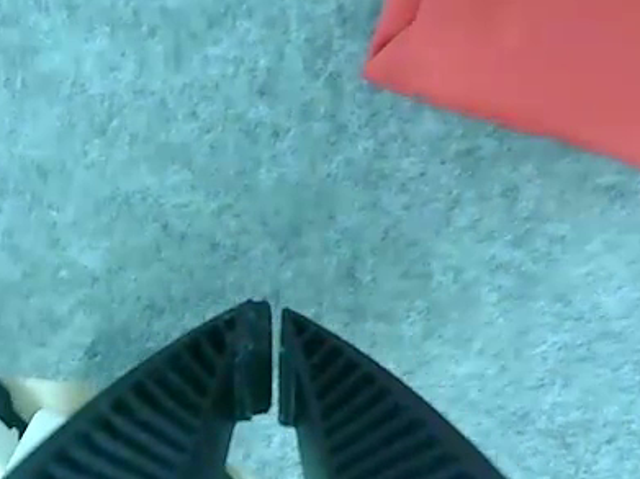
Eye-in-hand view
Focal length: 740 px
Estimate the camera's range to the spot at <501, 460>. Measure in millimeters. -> 265
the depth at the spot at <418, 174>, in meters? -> 0.213
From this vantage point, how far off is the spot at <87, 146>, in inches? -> 8.4
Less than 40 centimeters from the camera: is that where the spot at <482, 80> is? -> yes
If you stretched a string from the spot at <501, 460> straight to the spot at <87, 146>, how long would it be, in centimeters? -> 17.6
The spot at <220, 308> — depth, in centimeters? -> 23.8
